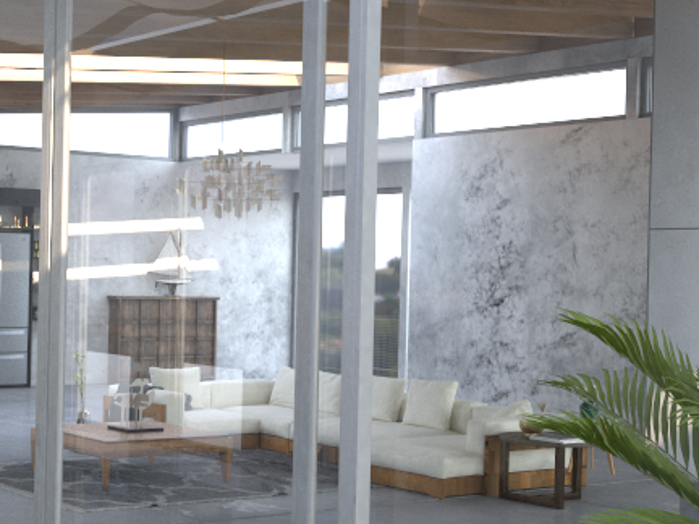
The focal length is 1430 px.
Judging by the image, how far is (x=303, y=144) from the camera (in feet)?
13.5

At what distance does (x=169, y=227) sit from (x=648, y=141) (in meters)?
1.89

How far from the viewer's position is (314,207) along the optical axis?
407 cm

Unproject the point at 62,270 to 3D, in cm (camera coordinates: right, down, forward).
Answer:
(-106, 3, 525)

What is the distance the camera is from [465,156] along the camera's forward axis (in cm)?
373

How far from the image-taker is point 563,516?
3.43 metres

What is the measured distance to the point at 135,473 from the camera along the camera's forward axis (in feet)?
15.8

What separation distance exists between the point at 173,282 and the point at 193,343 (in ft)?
0.75

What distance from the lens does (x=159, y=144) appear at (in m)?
4.74

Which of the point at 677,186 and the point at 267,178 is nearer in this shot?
the point at 677,186

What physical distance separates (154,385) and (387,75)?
1.41 metres

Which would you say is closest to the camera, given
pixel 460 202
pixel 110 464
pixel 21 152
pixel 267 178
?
pixel 460 202

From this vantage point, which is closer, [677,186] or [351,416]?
[677,186]

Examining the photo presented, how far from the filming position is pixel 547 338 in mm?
3488

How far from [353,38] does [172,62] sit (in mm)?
951

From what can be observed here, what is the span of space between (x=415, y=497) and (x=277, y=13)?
147 cm

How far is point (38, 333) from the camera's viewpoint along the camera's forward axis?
5384 mm

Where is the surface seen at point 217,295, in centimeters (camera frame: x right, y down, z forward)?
(-41, 10, 445)

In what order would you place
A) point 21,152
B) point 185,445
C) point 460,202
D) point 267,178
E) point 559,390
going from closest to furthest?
point 559,390 < point 460,202 < point 267,178 < point 185,445 < point 21,152

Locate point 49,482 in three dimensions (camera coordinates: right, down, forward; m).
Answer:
(-1.12, 0.83, 5.29)

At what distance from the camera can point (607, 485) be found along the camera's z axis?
3336 mm

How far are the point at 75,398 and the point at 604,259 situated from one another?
96.3 inches

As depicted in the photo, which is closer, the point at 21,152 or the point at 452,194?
the point at 452,194
